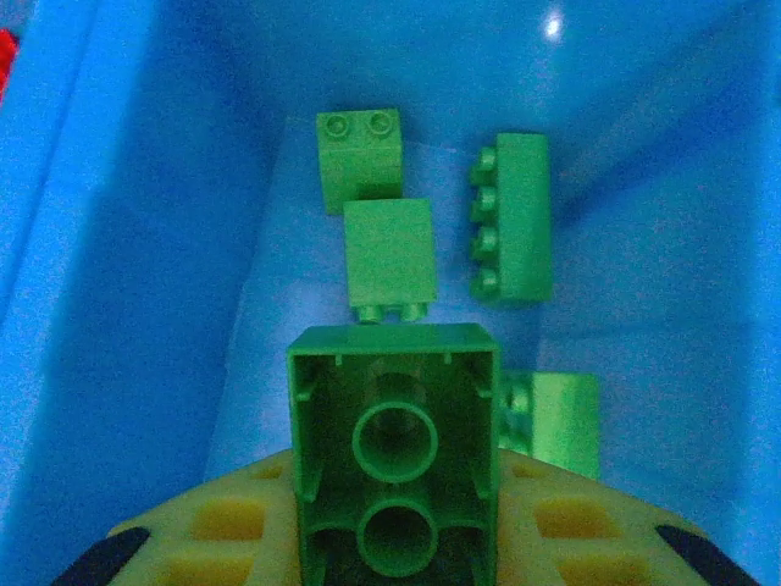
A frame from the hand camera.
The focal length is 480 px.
Judging sizes from this photo as if everything were the same distance away, would you overestimate or underestimate the size of the green lego located at x=394, y=403 relative to the green brick located at x=510, y=173?
overestimate
If this photo were cut into a left photo and a right photo, which one, left or right, would the green brick located at x=510, y=173 mostly be missing from?
left
